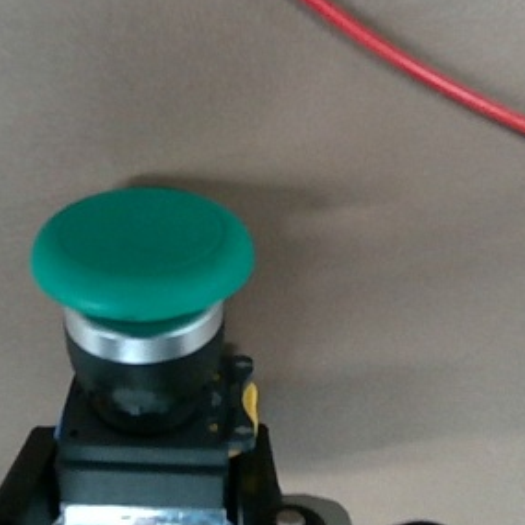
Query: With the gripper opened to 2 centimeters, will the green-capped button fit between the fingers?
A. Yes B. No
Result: B
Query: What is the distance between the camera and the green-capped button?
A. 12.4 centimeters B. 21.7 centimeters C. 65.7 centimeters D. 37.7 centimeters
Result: A
